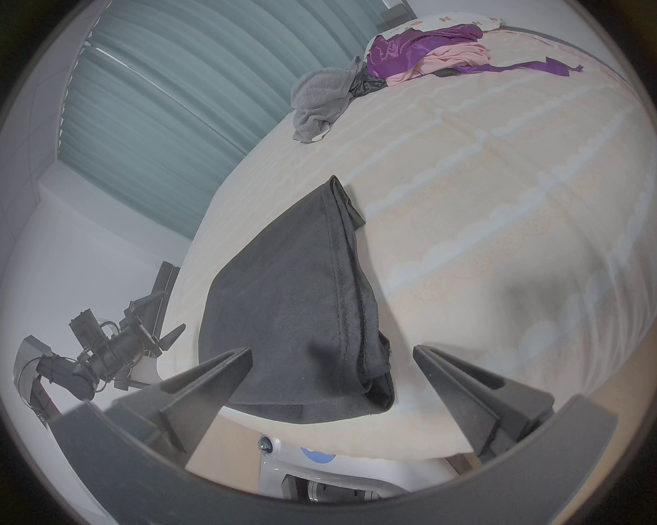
depth from camera for the spot at pixel (242, 161)
No need to be exact. 109 cm
I want to know how far the spot at pixel (373, 151) is from the camera. No need to be exact. 20 cm
Please compare the spot at pixel (355, 390) and the spot at pixel (201, 311) and say which is nearer to the camera. The spot at pixel (355, 390)
The spot at pixel (291, 193) — depth? No need to be exact. 29 cm
distance camera the spot at pixel (357, 300)
No need to be exact. 12 cm
Checking: how far is the spot at pixel (291, 193) from the spot at pixel (201, 311)? No need to be exact. 34 cm
How much distance separates the camera from the spot at pixel (208, 235)? No need to be exact. 62 cm
